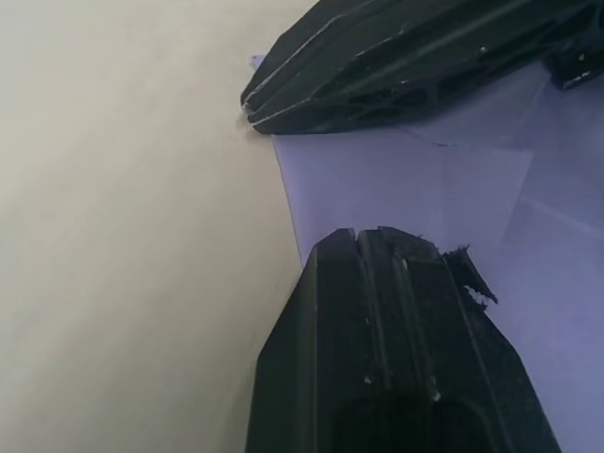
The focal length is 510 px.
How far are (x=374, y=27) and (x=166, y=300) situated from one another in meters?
0.065

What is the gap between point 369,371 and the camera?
0.193 ft

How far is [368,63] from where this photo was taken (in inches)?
3.75

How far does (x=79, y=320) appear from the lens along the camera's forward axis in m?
0.095

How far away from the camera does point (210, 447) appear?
0.281ft

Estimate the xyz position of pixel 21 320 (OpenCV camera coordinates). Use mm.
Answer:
(-52, 17, 95)

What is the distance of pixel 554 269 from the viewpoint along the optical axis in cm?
9.6

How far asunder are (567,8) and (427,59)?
0.026 metres

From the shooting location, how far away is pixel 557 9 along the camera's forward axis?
0.280 ft

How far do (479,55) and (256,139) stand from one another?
0.165 feet

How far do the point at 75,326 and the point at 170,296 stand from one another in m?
0.018

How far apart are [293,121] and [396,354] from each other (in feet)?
0.192

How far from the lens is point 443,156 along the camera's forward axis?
0.106m

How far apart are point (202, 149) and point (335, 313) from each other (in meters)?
0.061

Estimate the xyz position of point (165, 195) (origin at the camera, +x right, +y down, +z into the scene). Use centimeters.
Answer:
(-2.9, -0.7, 10.7)

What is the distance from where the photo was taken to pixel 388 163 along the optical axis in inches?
4.20

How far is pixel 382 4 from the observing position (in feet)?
0.307

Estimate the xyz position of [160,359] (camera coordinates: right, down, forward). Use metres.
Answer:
(-0.025, 0.024, 0.092)
